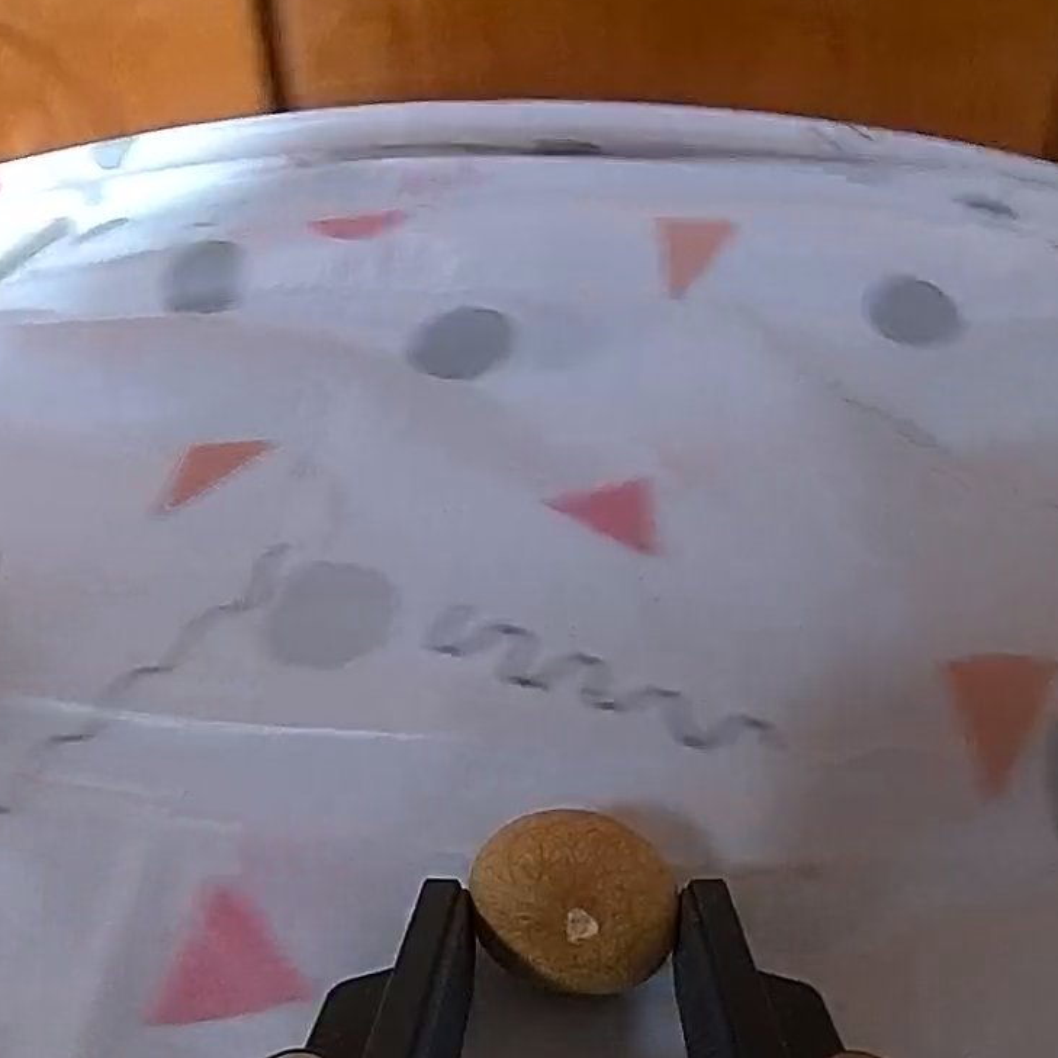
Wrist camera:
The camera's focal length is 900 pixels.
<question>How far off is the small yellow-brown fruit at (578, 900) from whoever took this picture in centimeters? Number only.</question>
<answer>11.4</answer>
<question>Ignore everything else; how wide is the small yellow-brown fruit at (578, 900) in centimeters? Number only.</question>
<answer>2.7</answer>
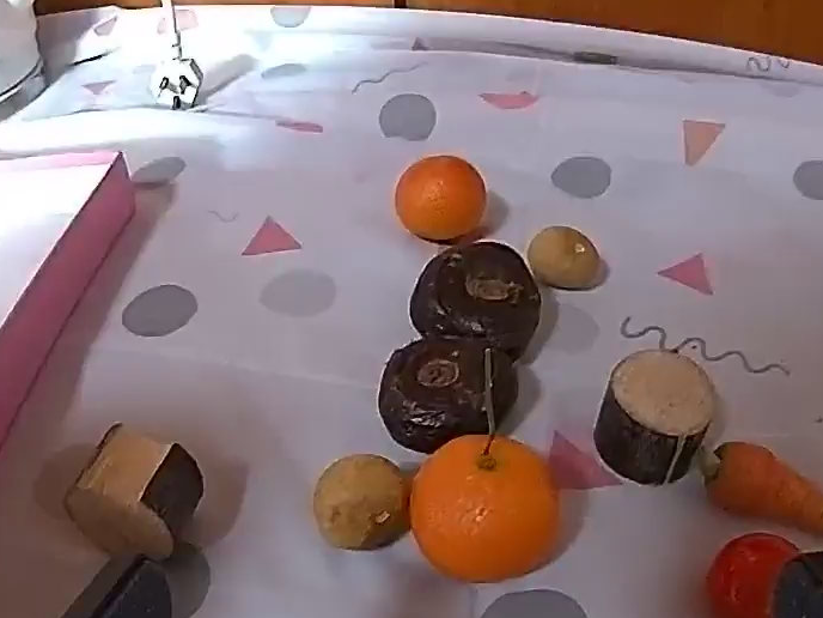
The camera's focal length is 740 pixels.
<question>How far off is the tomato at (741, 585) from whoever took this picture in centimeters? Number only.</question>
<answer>18.0</answer>
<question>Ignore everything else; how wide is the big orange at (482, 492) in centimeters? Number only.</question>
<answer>3.9</answer>
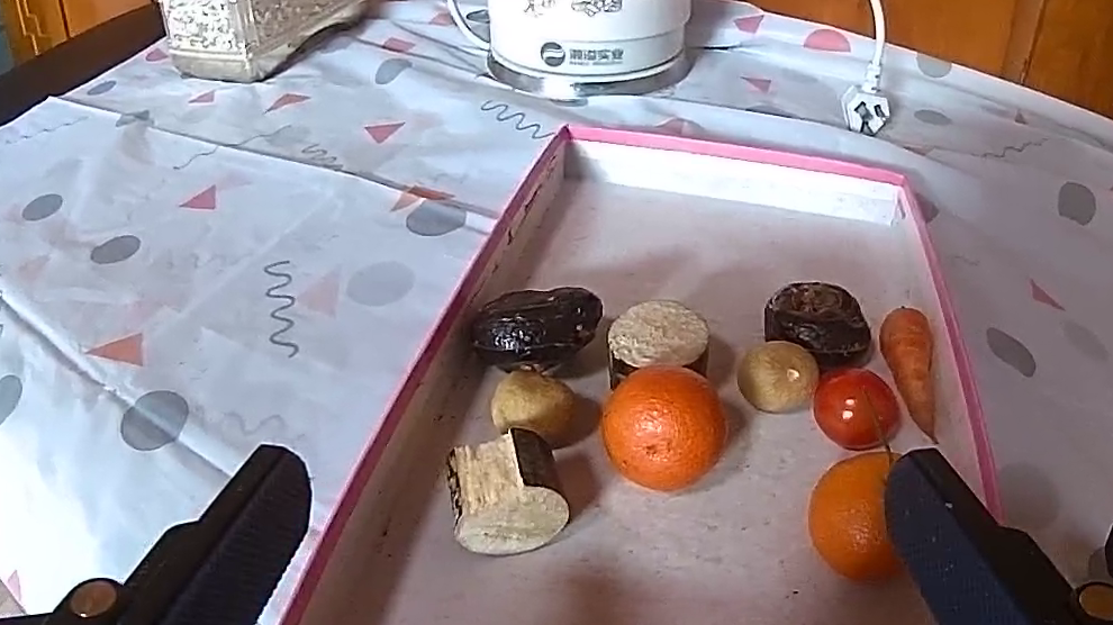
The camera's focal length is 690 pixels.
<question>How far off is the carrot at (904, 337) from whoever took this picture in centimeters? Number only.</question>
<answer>25.4</answer>
